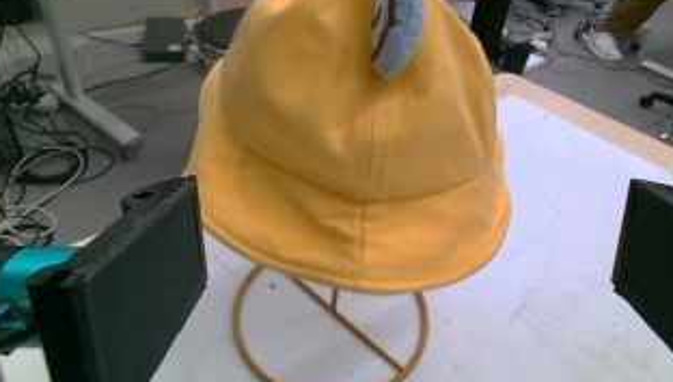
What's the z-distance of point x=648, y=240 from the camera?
Looks like 3in.

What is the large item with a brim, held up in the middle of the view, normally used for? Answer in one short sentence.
It is worn on the head, often to shade it from the sun.

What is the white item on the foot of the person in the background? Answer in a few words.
A white shoe

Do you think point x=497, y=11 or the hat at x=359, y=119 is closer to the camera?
The hat at x=359, y=119.

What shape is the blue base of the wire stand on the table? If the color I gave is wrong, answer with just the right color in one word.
Gold

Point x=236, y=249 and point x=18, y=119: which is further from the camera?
The farther one is point x=18, y=119.

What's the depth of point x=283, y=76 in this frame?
It's 8in away.

